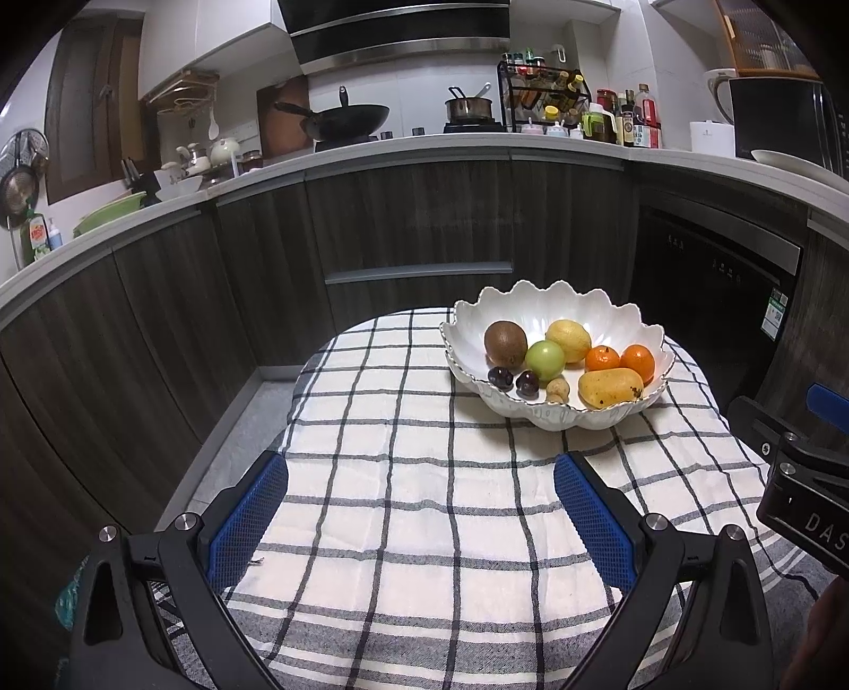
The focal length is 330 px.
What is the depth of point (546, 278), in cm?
93.3
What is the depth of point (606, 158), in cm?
69.1
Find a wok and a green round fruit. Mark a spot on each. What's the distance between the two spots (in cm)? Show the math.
Wok: pixel (349, 120), depth ≈ 84.7 cm
Green round fruit: pixel (544, 358), depth ≈ 35.0 cm
Difference across the image ≈ 87.6 cm
Depth difference = 84.7 - 35.0 = 49.7 cm
Total distance = sqrt(difference across the image^2 + depth difference^2) = sqrt(87.6^2 + 49.7^2) = 100.7 cm
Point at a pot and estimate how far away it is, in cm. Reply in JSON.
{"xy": [461, 109], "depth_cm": 84.8}
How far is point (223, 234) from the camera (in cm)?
89.9
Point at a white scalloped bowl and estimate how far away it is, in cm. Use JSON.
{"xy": [617, 327], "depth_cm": 39.9}
